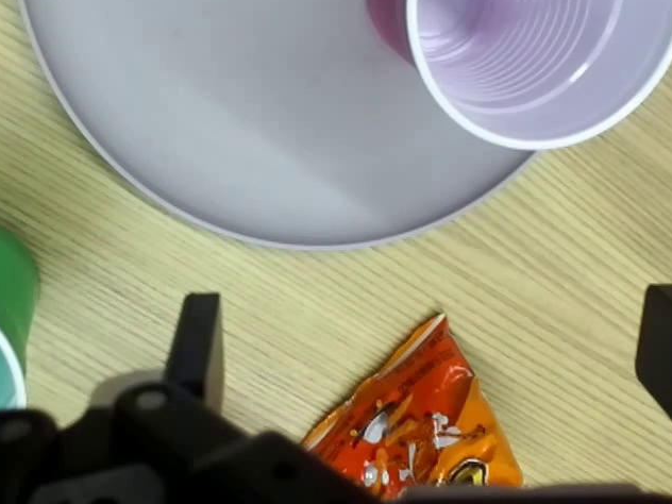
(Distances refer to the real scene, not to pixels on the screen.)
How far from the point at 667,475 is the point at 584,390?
0.081m

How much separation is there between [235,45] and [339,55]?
4.7 centimetres

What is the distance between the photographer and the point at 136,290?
14.63 inches

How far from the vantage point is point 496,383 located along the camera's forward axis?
423mm

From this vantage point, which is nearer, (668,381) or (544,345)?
(668,381)

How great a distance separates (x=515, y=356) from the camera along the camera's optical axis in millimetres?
420

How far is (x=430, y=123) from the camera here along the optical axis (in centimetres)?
36.6

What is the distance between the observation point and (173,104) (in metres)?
0.342

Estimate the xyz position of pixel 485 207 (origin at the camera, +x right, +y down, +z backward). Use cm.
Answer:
(7.3, -2.2, -39.0)

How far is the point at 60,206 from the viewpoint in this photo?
13.86 inches

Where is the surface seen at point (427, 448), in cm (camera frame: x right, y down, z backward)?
(4.2, 9.2, -36.9)

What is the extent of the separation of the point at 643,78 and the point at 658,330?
0.421 ft

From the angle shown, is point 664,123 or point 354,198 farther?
point 664,123

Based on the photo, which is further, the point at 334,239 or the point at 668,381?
the point at 334,239

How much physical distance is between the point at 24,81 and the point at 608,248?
296 mm

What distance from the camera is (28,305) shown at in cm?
31.3

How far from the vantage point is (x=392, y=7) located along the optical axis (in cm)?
30.8

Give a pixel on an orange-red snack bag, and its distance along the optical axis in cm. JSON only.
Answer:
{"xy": [417, 437], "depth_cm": 37.4}
